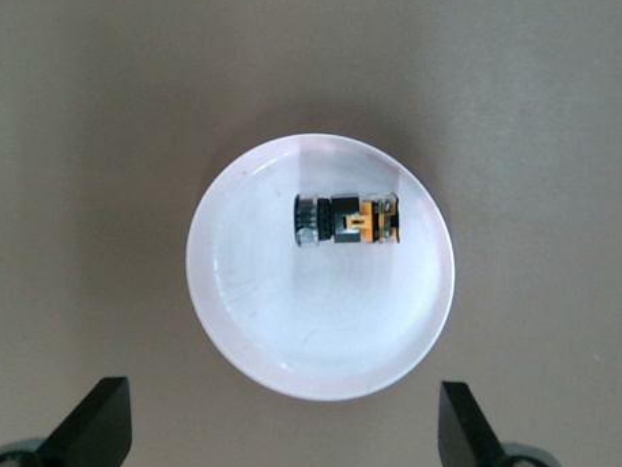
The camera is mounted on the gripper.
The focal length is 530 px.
which of the pink plate at (296, 309) and the orange switch at (351, 221) does the camera see from farther away
Answer in a sentence. Comparing the pink plate at (296, 309) with the orange switch at (351, 221), the object at greater depth is the pink plate.
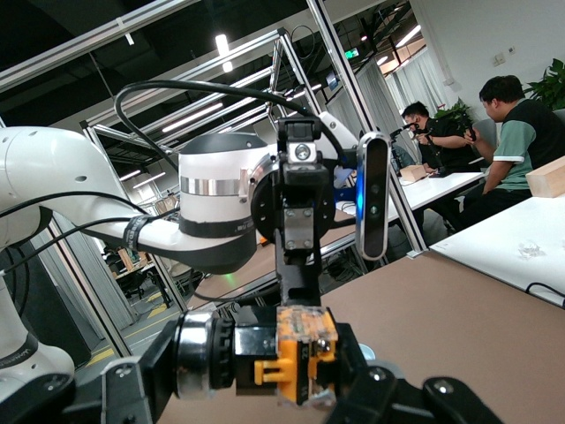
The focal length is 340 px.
which of the spot at (523, 109) and the spot at (15, 210) does the camera see from farther away
Answer in a sentence. Comparing the spot at (523, 109) with the spot at (15, 210), the object at greater depth is the spot at (523, 109).
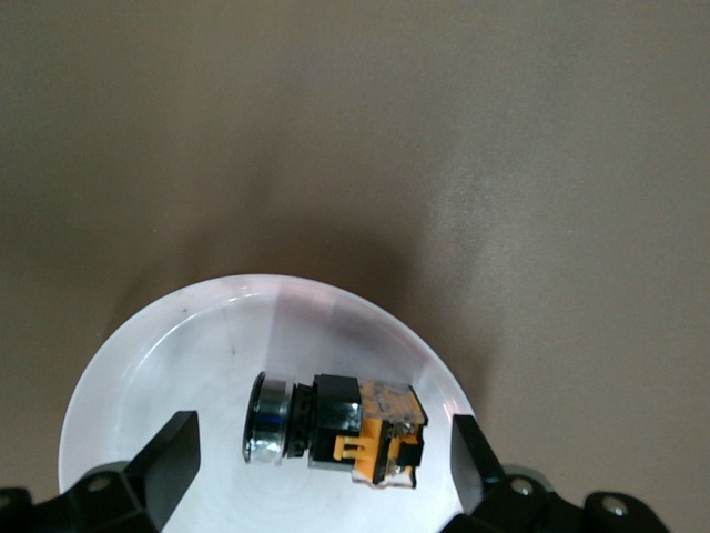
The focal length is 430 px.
which of the pink plate at (143, 366) and the orange switch at (340, 429) does the camera see from farther away
Answer in a sentence. Comparing the pink plate at (143, 366) with the orange switch at (340, 429), the object at greater depth is the pink plate.
